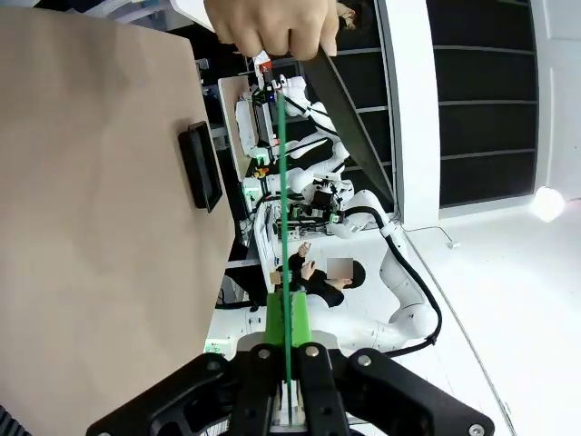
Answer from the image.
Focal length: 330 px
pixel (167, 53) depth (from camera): 58 centimeters
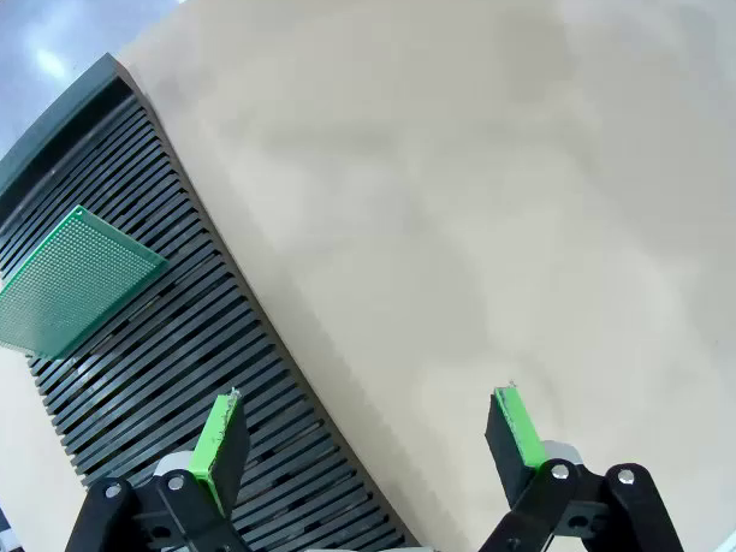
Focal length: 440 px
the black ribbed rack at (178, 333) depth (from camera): 23 centimeters
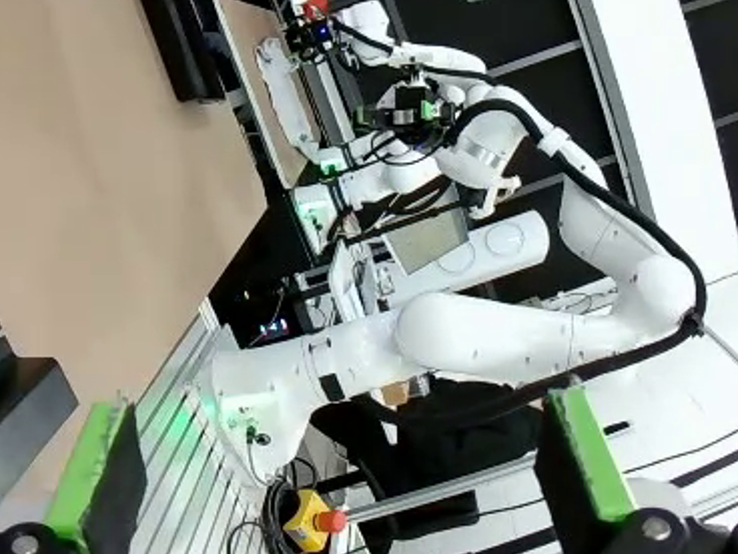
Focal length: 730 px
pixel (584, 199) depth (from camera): 109 centimeters
